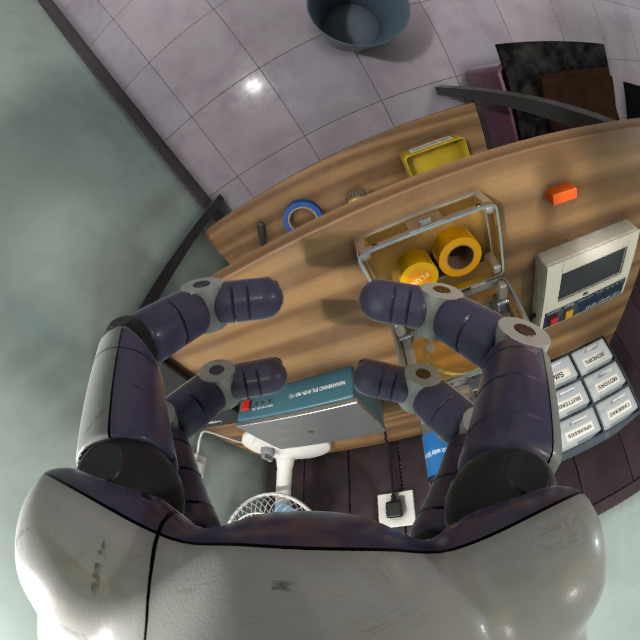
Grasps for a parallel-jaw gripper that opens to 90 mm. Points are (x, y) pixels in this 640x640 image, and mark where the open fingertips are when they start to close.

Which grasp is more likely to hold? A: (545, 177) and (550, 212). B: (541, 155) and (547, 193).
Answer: A

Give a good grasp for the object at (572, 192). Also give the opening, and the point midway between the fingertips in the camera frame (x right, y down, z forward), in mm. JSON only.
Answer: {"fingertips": [[557, 175], [558, 206]], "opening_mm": 35, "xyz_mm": [225, -121, 175]}

